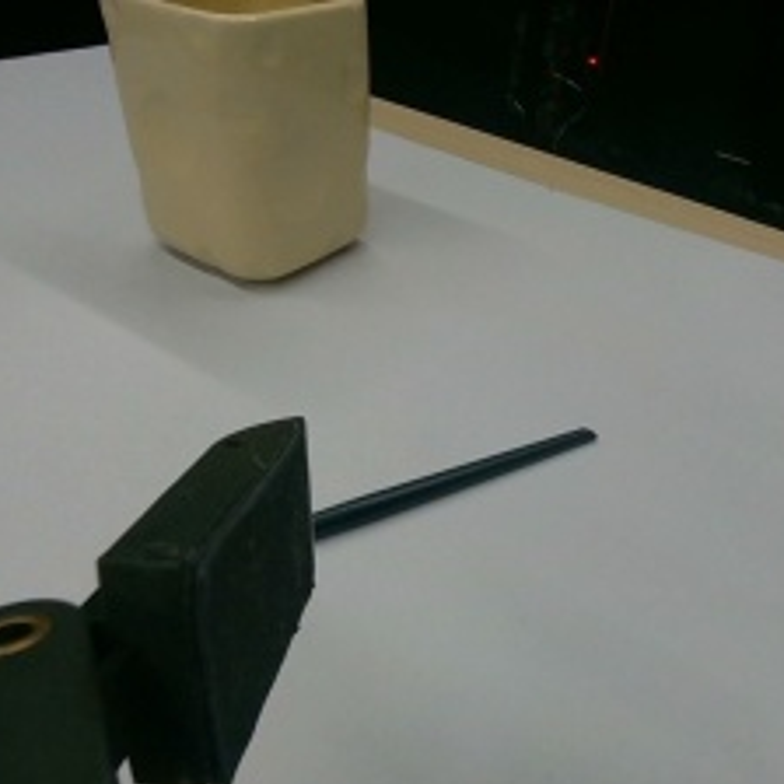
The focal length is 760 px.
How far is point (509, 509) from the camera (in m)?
0.245
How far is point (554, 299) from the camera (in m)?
0.351
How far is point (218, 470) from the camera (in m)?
0.083
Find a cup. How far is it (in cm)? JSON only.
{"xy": [239, 71], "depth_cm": 27.4}
